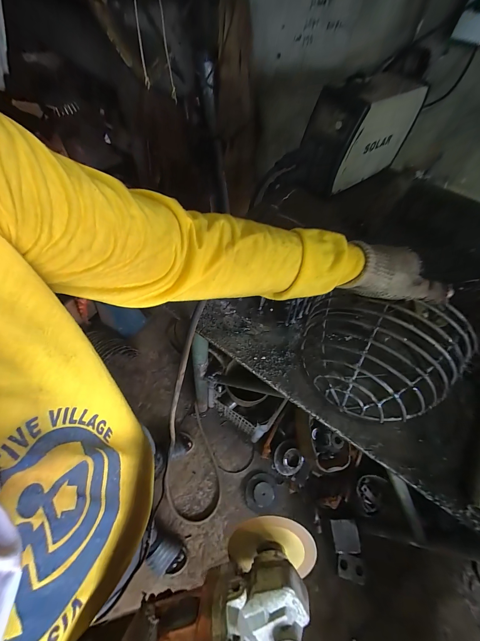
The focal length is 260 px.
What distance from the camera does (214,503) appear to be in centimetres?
105.8

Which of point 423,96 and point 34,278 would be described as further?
point 423,96

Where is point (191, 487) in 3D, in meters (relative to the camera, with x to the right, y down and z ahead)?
(-0.203, 0.700, 1.090)

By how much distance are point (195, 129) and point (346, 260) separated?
92.4 cm

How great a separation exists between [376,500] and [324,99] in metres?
1.37

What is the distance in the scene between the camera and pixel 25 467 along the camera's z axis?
0.18m

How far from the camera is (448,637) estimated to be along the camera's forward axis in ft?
2.92

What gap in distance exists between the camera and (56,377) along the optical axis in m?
0.21

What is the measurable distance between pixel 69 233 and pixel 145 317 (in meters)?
1.42

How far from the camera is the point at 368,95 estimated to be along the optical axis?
2.007ft

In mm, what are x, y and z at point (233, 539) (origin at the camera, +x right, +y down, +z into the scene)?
(-7, 230, 273)

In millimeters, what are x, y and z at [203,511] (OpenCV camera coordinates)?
(-145, 769, 1042)

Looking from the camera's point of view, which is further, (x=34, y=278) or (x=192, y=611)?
(x=192, y=611)

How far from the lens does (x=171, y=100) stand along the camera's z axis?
34.98 inches

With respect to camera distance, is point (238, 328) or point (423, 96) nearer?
point (238, 328)

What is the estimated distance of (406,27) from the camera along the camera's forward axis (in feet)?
2.36

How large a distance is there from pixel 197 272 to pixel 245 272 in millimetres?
57

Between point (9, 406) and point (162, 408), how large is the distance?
119.2 cm

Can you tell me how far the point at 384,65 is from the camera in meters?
0.73

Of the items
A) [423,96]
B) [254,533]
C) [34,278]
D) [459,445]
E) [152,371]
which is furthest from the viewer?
[152,371]

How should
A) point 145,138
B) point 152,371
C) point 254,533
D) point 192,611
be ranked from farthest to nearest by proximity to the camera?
point 152,371 > point 145,138 > point 254,533 > point 192,611

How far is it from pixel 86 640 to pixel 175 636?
112 mm

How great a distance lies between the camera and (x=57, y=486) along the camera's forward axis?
20.7 centimetres
